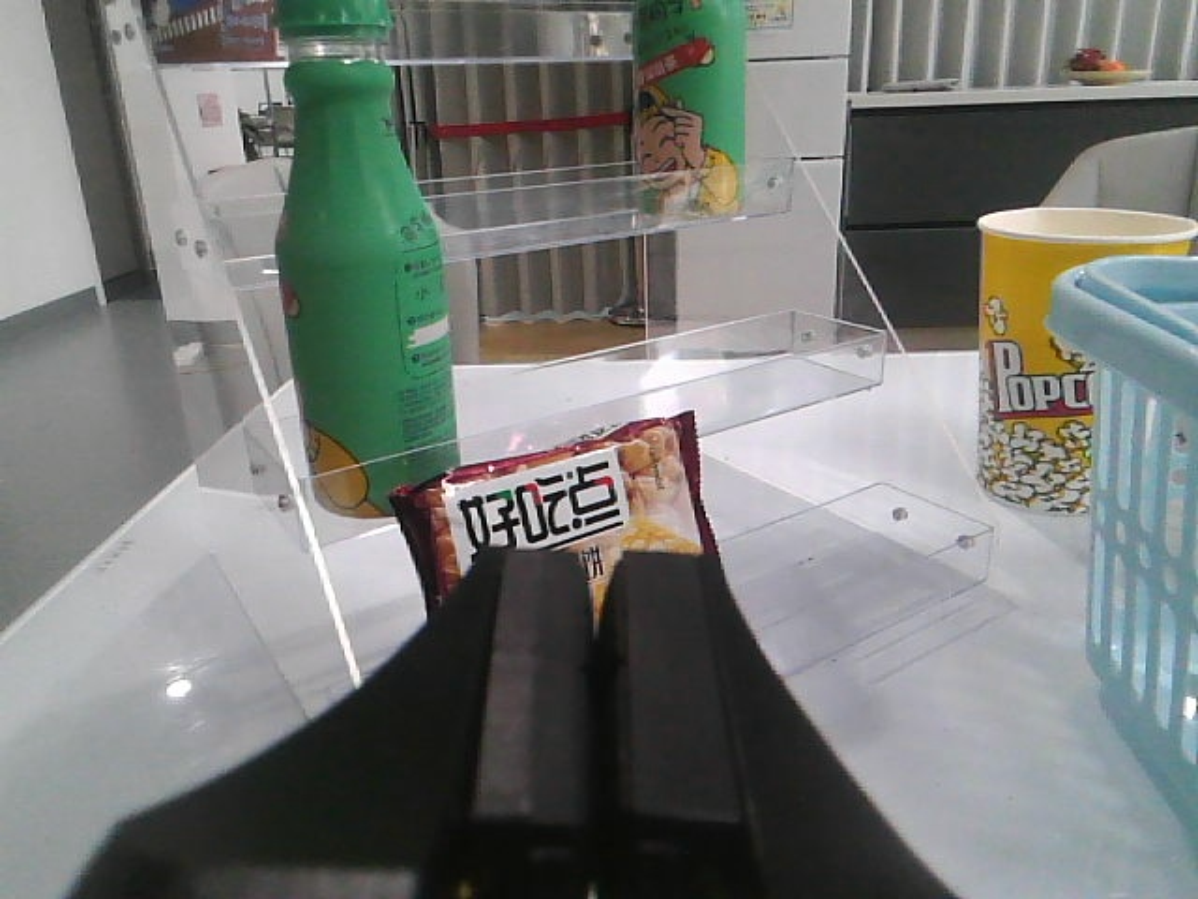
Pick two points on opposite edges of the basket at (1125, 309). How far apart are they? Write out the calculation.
Physical span: about 20.0 cm
Edge pixels: (1122, 257), (1122, 733)
Span in pixels = 733 - 257 = 476 px
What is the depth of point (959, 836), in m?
0.342
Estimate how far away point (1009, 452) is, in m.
0.586
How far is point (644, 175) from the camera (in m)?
0.522
